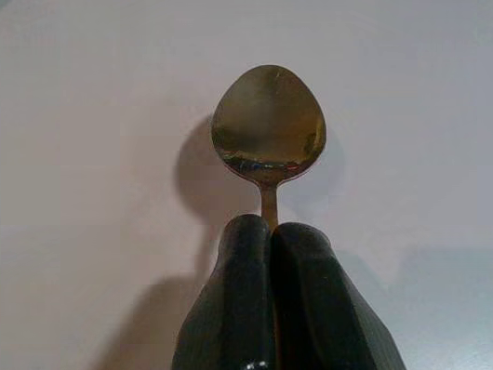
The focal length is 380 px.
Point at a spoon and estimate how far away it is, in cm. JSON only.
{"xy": [269, 126], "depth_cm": 12.7}
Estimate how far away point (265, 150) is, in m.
0.125
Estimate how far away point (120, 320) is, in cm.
12.1
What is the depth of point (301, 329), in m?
0.065
